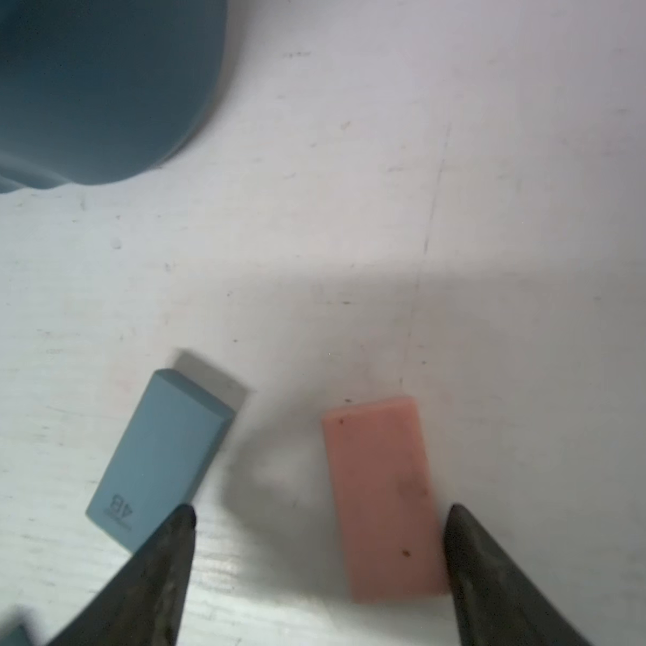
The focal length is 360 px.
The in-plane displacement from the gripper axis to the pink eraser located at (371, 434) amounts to 1.4 cm right and 2.5 cm up.
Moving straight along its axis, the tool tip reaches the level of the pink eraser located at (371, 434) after 0.5 cm.
